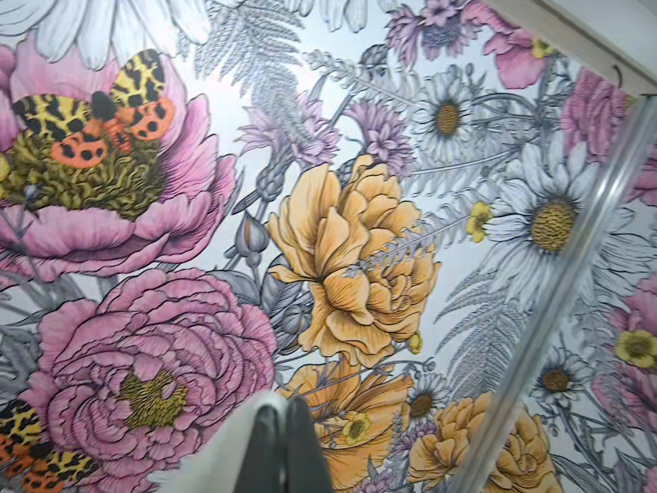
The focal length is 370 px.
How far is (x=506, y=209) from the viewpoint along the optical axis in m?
0.686

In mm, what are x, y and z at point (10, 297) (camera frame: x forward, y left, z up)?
(384, 367, -55)

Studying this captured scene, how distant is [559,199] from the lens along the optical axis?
2.408 ft

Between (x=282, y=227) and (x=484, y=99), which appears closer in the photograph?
(x=282, y=227)

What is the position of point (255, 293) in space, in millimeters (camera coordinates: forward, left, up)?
(526, 109, -61)

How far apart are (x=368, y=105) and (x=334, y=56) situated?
0.261ft

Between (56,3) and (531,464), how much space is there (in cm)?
104.4

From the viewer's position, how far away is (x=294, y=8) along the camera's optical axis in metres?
0.416

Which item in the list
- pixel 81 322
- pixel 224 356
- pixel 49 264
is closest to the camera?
pixel 49 264

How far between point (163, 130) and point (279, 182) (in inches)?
6.20

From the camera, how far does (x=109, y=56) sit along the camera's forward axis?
0.348m

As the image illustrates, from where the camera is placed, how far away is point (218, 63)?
0.400 metres

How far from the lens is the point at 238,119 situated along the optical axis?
1.418 feet

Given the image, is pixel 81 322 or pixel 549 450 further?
pixel 549 450

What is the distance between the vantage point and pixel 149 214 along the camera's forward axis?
1.388 feet

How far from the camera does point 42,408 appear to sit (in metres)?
0.447

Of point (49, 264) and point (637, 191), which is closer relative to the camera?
point (49, 264)

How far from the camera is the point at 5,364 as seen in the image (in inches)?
16.04

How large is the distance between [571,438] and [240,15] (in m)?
0.879

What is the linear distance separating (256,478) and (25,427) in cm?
56.2

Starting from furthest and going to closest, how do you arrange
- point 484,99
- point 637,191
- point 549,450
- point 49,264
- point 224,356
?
point 549,450 > point 637,191 > point 484,99 > point 224,356 > point 49,264

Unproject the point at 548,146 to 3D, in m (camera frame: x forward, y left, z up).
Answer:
(0.675, -0.374, 0.166)

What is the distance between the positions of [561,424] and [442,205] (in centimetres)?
48.5
